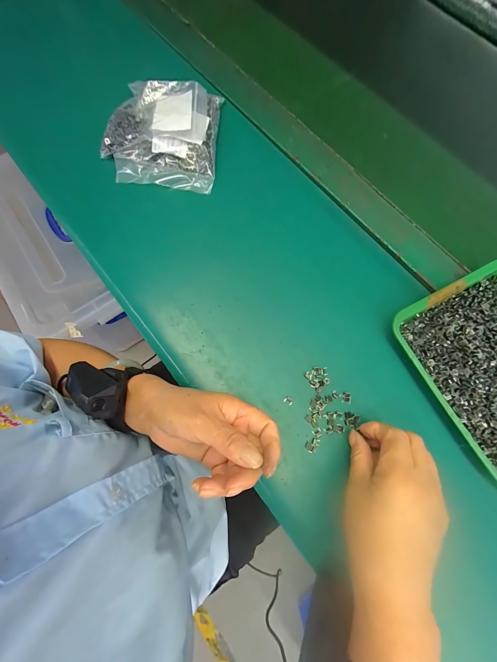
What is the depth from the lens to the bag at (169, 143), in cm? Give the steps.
Edges: (103, 136), (217, 136)
Real size across the line of sight ≈ 15.6 cm
Apparent size = 217 - 103 = 114 px
Focal length ≈ 260 px
Distance from the camera = focal length * real size / apparent size = 260 * 15.6 / 114 = 35.6 cm
